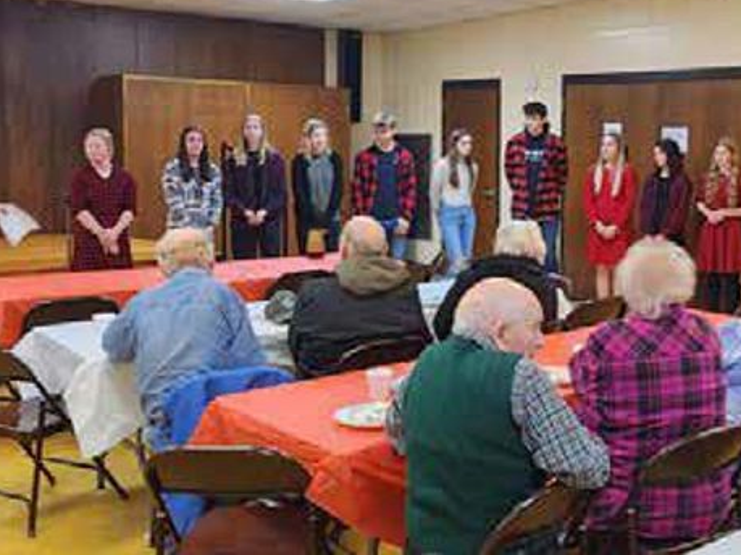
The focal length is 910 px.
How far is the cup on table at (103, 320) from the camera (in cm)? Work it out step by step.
Endpoints: (91, 317), (115, 317)
Physical size ≈ 9.8 cm
Size in the image = 115 - 91 = 24 px
Distance = focal length · physical size / size in the image = 910 · 9.8 / 24 = 371.6 cm
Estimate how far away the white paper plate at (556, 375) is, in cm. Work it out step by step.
Endpoints: (542, 369), (568, 369)
Physical size ≈ 8.0 cm
Size in the image = 568 - 542 = 26 px
Distance = focal length · physical size / size in the image = 910 · 8.0 / 26 = 280.0 cm
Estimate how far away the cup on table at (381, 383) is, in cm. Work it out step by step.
Endpoints: (380, 366), (380, 400)
Physical size ≈ 9.7 cm
Size in the image = 400 - 366 = 34 px
Distance = focal length · physical size / size in the image = 910 · 9.7 / 34 = 259.6 cm
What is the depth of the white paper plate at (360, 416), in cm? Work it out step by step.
Endpoints: (333, 416), (386, 414)
Physical size ≈ 14.0 cm
Size in the image = √((386 - 333)² + (416 - 414)²) = 53 px
Distance = focal length · physical size / size in the image = 910 · 14.0 / 53 = 240.4 cm
